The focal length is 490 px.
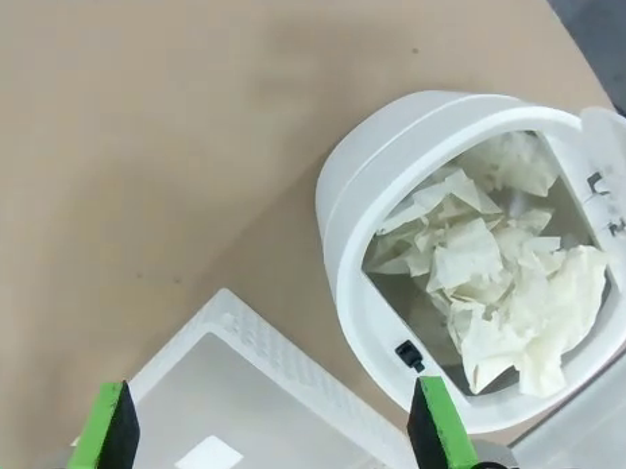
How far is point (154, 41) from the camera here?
26.8cm

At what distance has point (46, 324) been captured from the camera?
1.053ft

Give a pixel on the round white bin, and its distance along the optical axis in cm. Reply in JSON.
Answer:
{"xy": [350, 229], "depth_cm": 17.2}

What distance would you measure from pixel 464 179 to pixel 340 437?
0.811ft

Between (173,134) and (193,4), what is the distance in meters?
0.079

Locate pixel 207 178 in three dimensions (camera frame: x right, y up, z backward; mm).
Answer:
(-65, 35, -296)

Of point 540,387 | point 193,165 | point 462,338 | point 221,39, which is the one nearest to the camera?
point 540,387

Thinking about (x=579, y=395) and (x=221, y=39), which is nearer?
(x=221, y=39)

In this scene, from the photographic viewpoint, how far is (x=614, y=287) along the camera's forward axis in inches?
7.38

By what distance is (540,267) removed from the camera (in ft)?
0.607

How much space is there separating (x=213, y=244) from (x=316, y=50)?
0.136 m

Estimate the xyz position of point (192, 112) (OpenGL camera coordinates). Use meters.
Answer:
(-0.072, 0.074, -0.283)

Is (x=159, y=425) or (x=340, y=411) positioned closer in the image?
(x=340, y=411)

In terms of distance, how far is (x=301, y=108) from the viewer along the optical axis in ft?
0.938

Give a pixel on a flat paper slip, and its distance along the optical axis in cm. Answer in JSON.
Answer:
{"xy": [211, 458], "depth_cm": 36.3}

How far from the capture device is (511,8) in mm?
271

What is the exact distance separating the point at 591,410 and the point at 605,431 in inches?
4.04

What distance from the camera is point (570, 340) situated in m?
0.181

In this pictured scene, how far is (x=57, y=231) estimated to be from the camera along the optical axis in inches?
11.82
